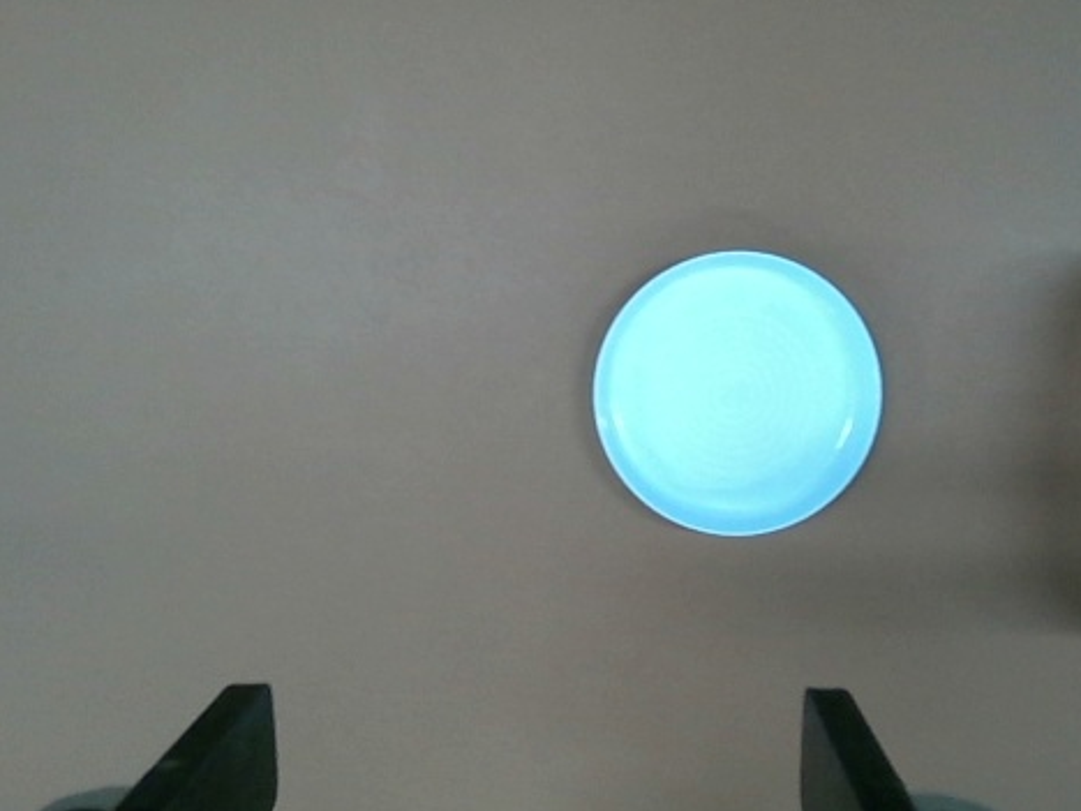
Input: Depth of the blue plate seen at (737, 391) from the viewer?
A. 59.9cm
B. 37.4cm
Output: A.
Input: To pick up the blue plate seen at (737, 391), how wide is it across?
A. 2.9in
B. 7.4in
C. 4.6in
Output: B.
